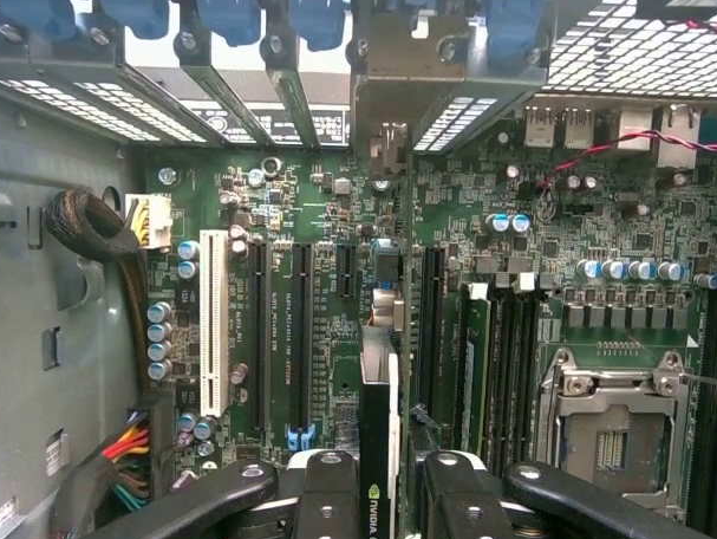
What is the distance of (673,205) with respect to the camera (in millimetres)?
225

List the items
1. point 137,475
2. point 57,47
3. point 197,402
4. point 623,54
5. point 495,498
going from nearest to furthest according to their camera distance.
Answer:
point 495,498 < point 57,47 < point 623,54 < point 137,475 < point 197,402

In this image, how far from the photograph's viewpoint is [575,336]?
0.23m

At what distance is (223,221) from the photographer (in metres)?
0.22

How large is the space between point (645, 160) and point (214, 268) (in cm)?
19.7

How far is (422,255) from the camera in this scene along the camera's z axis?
22.1cm

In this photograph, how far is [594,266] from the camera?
22.1 cm

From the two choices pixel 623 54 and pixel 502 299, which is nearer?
pixel 623 54

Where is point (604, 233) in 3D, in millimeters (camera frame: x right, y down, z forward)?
(119, -17, 225)

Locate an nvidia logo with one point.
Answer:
(372, 491)

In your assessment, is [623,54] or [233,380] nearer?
[623,54]

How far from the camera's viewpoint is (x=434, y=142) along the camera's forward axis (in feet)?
0.62

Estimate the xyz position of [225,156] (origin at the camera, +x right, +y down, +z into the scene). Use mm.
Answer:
(-62, -53, 218)

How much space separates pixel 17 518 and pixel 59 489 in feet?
0.06

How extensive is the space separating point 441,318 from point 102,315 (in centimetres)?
15.1

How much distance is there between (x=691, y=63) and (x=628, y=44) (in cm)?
3.2

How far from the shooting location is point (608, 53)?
14.4 centimetres

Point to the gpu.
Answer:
[377,421]

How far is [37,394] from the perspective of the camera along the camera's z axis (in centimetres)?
15.6
